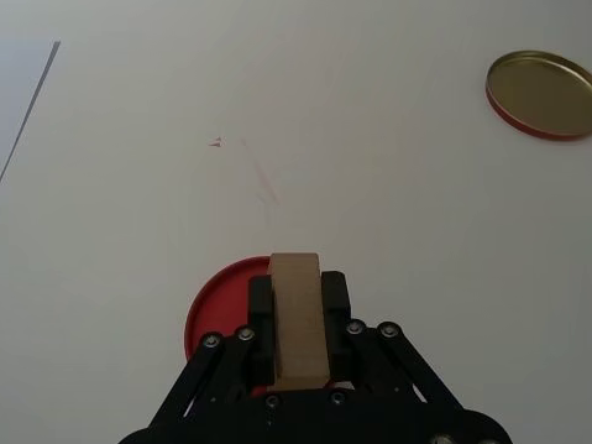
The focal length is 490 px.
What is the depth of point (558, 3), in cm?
30.8
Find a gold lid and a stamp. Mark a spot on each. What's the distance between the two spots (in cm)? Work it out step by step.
Gold lid: at (545, 92), depth ~ 28.3 cm
Stamp: at (297, 330), depth ~ 15.9 cm
Difference across the image ~ 17.8 cm
Depth difference = 28.3 - 15.9 = 12.4 cm
Distance = sqrt(difference across the image**2 + depth difference**2) = sqrt(17.8**2 + 12.4**2) = 21.7 cm
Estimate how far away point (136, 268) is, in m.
0.238
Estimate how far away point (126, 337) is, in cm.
22.3
